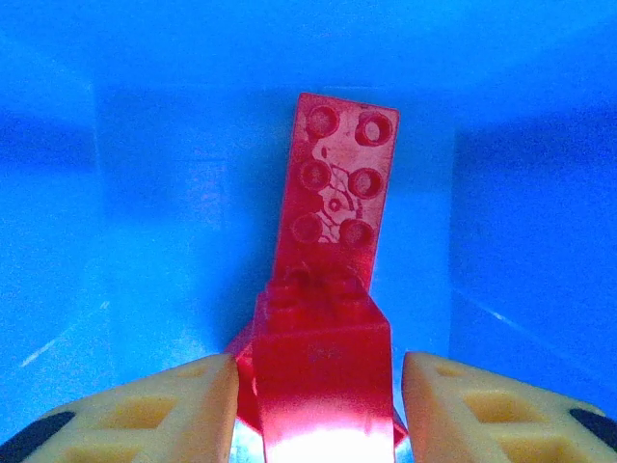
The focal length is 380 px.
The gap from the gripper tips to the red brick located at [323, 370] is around 0.009 m.
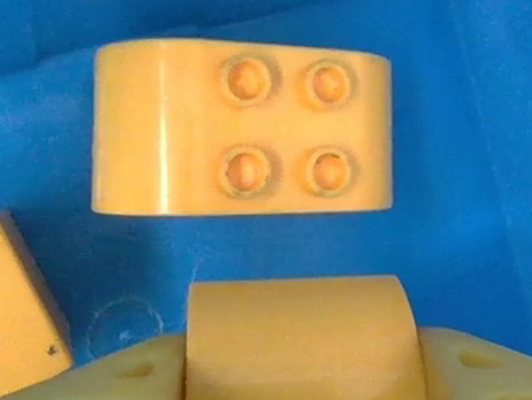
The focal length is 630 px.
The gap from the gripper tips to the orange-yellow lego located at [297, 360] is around 0.011 m.
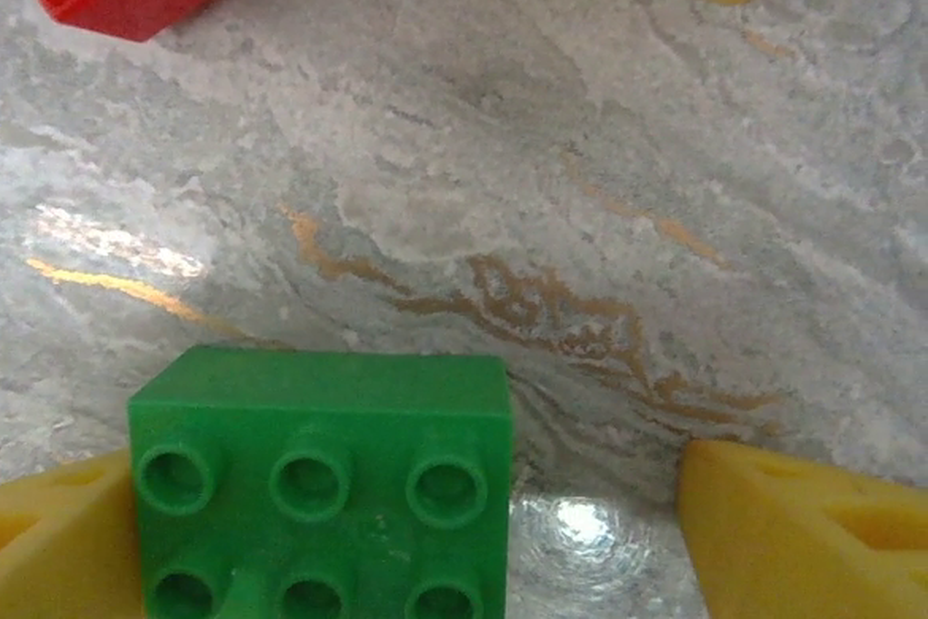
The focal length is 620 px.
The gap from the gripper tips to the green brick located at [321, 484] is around 0.023 m.
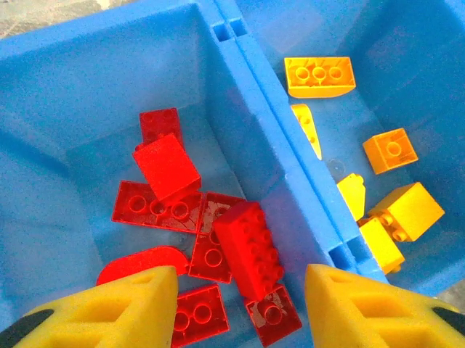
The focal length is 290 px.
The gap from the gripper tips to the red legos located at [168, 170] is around 0.115 m.
